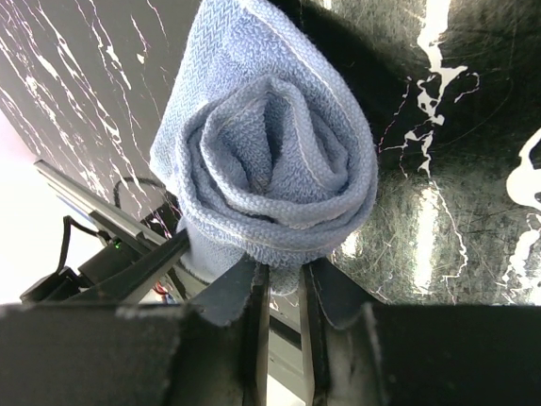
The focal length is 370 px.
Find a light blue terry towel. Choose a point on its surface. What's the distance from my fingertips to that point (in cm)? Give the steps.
Where the fingertips would meet: pixel (284, 238), depth: about 14.9 cm
Light blue terry towel: pixel (263, 152), depth: about 11.2 cm
Ahead = object depth - fingertip depth = 11.2 - 14.9 = -3.7 cm
Right of the fingertips: about -0.6 cm
Down from the fingertips: about -3.1 cm
Total distance = sqrt(ahead^2 + right^2 + down^2) = sqrt((-3.7)^2 + (-0.6)^2 + (-3.1)^2) = 4.9 cm
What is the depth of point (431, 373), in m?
0.030
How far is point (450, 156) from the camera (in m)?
0.112
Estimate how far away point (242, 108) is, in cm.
11.1
